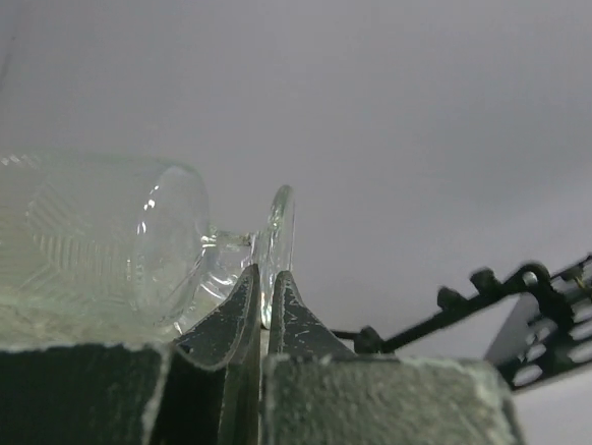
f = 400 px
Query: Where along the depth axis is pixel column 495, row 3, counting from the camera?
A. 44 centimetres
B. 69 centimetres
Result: A.
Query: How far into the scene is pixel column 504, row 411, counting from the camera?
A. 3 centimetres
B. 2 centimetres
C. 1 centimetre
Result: A.
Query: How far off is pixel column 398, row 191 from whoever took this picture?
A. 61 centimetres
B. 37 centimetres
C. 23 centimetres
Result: A.
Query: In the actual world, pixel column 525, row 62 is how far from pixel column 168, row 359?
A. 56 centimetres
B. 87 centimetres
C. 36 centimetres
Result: A.
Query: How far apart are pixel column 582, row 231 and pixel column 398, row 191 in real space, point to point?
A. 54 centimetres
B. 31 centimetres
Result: B.
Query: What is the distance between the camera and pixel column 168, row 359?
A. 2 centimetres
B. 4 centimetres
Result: B.
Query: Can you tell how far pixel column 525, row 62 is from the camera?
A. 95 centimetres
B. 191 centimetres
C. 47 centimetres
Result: C.
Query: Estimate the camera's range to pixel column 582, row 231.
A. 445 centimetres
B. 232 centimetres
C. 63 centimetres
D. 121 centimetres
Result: C.
